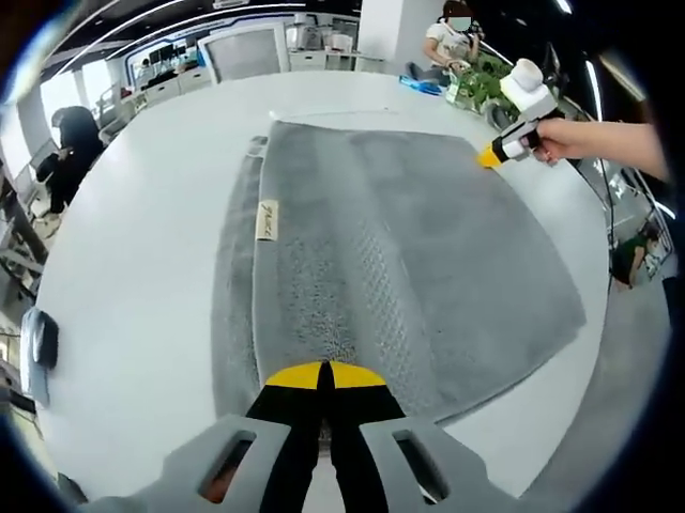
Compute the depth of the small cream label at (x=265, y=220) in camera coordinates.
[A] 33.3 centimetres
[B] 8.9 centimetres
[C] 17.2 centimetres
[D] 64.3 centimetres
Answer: C
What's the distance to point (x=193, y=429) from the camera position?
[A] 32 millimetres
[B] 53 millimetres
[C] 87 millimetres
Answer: C
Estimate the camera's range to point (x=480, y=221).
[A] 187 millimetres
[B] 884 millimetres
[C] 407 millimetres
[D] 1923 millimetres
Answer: A
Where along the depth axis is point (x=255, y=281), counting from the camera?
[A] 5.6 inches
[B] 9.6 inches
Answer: A
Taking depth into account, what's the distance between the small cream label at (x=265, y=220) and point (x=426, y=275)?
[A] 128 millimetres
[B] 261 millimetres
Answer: A
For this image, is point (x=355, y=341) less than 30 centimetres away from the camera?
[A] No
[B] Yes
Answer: B
